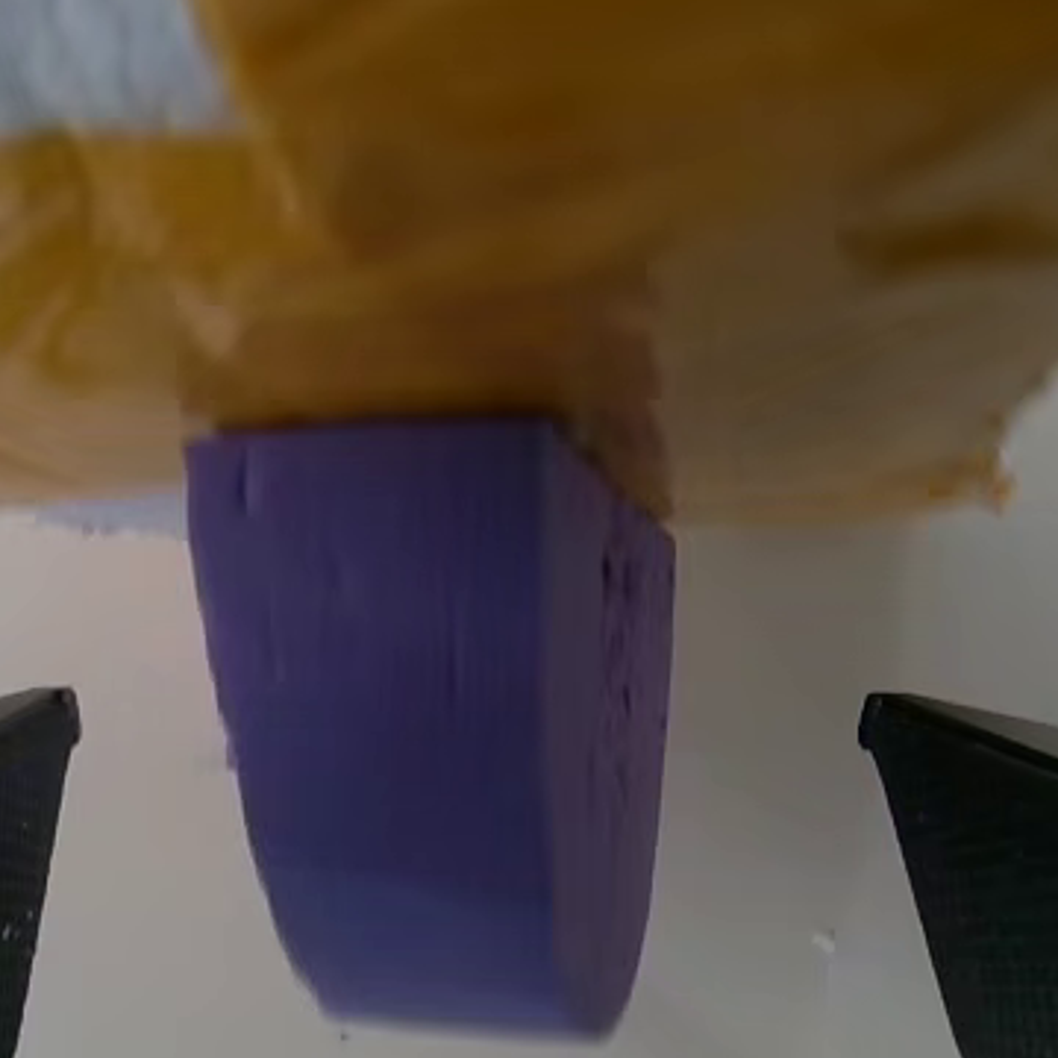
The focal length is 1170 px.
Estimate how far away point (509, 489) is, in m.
0.068
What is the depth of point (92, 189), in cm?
4.4
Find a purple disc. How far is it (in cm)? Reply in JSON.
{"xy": [439, 739], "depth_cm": 7.1}
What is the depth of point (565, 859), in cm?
7.6
